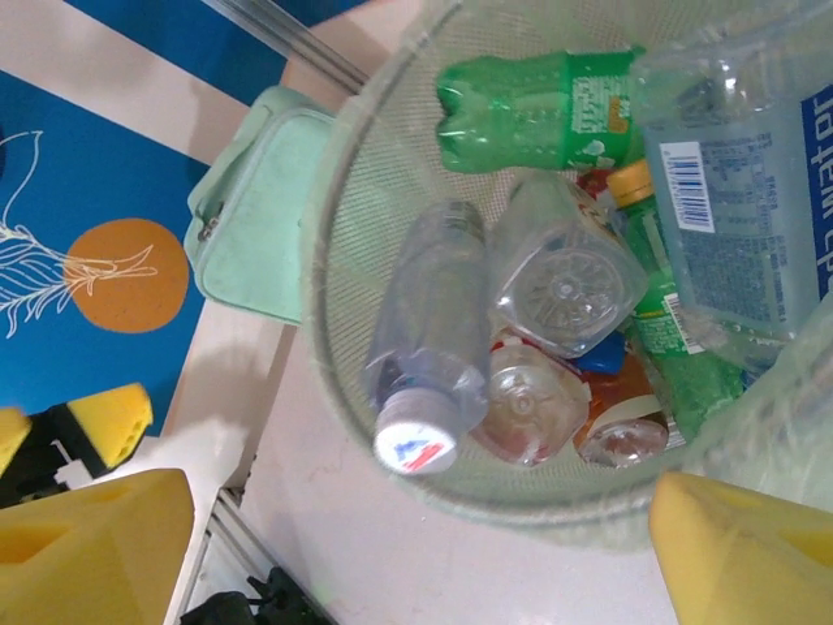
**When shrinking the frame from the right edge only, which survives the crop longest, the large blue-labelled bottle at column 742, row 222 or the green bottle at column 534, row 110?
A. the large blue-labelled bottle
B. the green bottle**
B

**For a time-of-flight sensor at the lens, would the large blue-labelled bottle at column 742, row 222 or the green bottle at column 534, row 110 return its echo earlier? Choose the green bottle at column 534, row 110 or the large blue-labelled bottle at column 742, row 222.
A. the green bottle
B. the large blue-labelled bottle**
B

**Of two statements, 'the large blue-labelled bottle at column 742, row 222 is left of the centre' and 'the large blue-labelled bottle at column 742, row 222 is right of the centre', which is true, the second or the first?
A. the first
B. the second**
B

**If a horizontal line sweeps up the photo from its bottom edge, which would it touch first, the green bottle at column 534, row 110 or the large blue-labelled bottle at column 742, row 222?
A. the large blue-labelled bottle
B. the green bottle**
A

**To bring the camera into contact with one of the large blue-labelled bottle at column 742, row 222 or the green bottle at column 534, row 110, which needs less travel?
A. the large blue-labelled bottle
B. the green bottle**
A

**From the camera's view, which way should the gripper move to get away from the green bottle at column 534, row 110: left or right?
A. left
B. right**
A

